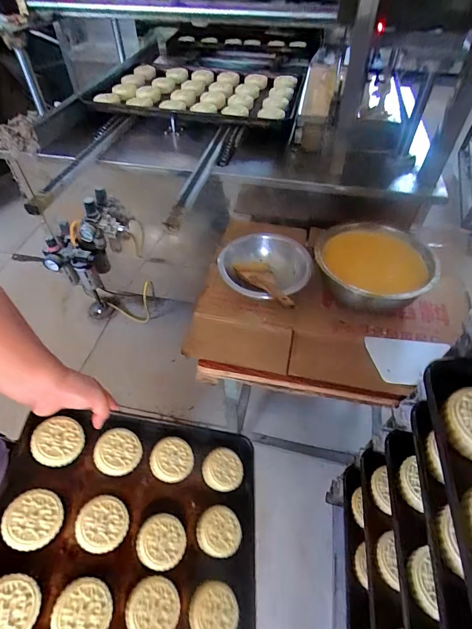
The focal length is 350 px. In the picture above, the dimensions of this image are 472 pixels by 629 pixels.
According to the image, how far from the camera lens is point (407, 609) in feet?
1.336

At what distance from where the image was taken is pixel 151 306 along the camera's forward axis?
1381mm

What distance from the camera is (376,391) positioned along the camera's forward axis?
56.8 cm

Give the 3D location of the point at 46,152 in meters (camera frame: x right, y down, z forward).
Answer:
(-0.470, -0.402, 0.856)

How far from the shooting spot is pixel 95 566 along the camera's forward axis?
491 mm

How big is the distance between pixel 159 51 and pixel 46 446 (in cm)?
178.9

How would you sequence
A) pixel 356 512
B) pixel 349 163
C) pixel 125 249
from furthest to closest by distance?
pixel 125 249 → pixel 349 163 → pixel 356 512

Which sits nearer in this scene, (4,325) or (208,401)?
(4,325)

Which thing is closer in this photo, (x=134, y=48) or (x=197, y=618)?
(x=197, y=618)

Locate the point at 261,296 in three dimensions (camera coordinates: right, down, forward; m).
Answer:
(0.047, -0.034, 0.634)

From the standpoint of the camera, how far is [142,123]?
3.113 feet

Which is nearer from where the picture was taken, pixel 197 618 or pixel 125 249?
pixel 197 618

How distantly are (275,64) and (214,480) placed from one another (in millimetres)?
1666

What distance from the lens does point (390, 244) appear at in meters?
0.702

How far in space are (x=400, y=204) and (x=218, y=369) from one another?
21.67 inches

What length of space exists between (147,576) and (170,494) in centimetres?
11.3

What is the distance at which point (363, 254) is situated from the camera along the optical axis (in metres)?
0.716

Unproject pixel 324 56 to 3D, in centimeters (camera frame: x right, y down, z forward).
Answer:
(38.3, -111.4, 149.1)

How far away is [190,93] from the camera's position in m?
1.033

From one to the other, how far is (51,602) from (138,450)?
210 millimetres

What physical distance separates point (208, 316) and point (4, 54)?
2.228m

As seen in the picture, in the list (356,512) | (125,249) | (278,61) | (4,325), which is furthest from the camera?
(278,61)

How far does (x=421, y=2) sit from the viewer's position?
579mm
